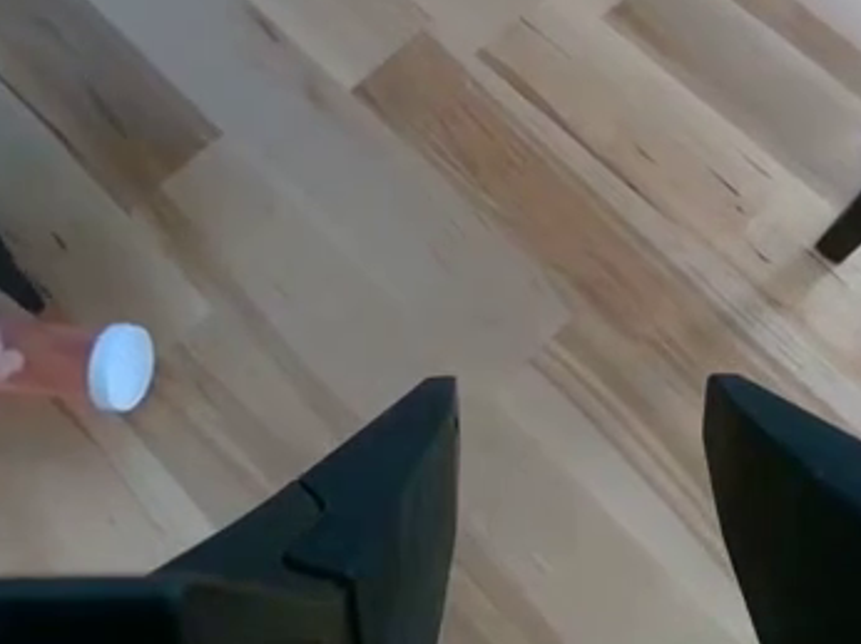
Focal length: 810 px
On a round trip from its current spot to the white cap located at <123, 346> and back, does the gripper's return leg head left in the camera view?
No.
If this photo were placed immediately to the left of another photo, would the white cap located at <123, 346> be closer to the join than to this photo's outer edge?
No.
